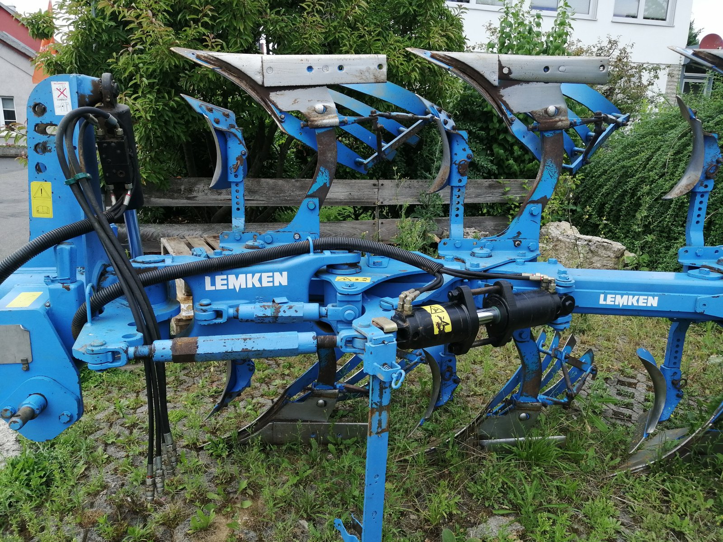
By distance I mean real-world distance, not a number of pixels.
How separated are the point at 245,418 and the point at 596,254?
172 inches

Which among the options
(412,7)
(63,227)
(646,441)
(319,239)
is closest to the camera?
(63,227)

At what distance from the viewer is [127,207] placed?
7.84 feet

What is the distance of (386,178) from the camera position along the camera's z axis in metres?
6.43

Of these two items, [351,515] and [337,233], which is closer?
[351,515]

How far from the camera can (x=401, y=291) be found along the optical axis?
2791 mm

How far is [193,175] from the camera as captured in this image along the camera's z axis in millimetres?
5621

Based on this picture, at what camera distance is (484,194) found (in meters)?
6.29

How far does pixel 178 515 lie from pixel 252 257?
139cm

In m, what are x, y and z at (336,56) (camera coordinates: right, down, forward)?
(-0.13, -1.09, 2.66)

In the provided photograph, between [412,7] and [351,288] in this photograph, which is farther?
[412,7]

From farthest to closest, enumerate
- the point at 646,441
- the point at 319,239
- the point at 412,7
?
the point at 412,7 > the point at 646,441 > the point at 319,239

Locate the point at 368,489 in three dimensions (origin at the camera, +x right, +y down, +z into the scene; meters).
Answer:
(0.03, 0.84, 2.01)

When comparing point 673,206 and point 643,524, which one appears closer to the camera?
point 643,524

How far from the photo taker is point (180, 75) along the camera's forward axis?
4711 millimetres

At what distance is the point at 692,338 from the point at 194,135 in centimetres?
531

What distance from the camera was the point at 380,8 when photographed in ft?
18.1

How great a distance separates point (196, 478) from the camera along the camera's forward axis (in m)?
2.87

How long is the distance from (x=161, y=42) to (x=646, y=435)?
15.5 ft

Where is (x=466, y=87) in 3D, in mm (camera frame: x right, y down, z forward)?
(1274, -2227, 6340)

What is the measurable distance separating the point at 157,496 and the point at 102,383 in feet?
5.19

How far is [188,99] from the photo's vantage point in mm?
2852

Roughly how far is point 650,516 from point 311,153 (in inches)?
205
